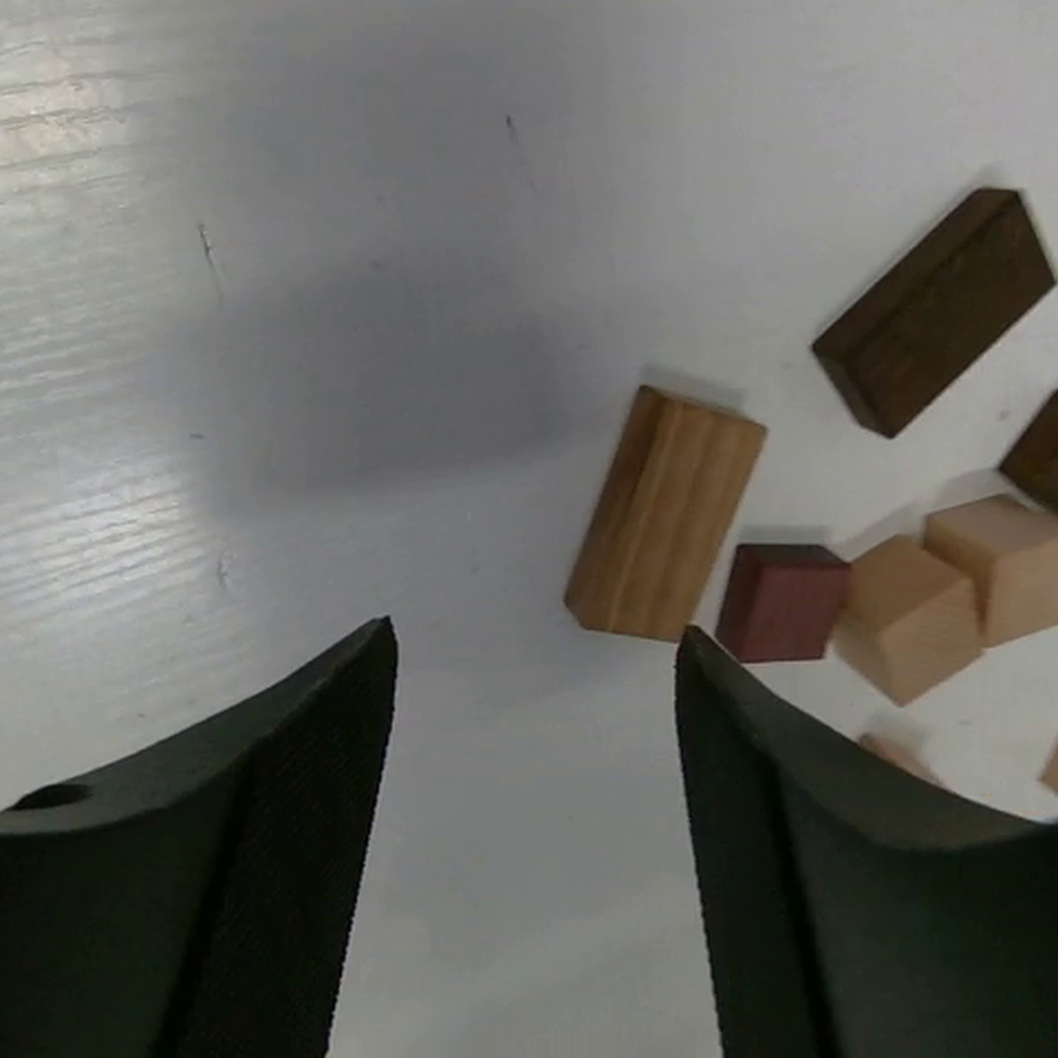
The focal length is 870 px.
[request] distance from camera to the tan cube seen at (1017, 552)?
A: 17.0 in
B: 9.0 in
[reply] B: 9.0 in
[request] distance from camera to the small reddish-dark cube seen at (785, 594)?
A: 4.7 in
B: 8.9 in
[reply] B: 8.9 in
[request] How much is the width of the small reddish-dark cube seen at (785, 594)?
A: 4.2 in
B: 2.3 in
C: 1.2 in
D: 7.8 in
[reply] C: 1.2 in
